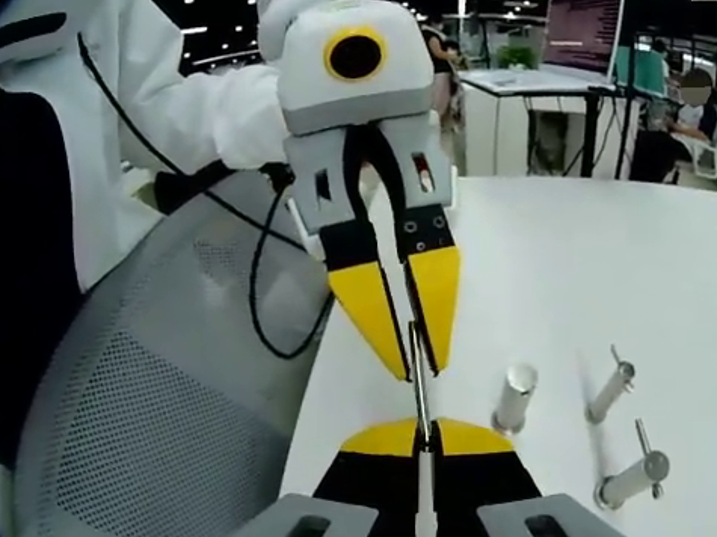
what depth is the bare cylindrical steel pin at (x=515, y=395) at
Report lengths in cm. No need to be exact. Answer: 16 cm
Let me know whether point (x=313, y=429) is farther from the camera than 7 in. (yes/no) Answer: yes
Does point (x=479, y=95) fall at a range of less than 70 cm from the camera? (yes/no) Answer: no
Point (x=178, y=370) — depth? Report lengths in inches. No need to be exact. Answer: 8 in
